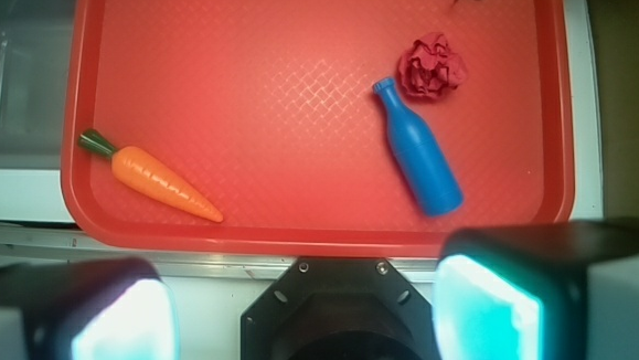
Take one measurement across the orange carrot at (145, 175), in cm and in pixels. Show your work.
Real size ≈ 12.8 cm
Endpoints: (83, 133), (214, 221)
Apparent size = √((214 − 83)² + (221 − 133)²) = 158 px
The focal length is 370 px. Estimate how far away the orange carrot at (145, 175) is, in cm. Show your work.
Depth = focal length × real size ÷ apparent size = 370 × 12.8 ÷ 158 = 30.0 cm
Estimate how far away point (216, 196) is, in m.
0.299
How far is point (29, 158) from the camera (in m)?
0.303
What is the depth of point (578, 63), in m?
0.315
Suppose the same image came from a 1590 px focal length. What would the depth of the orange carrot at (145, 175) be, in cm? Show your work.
Depth = focal length × real size ÷ apparent size = 1590 × 12.8 ÷ 158 = 128.8 cm
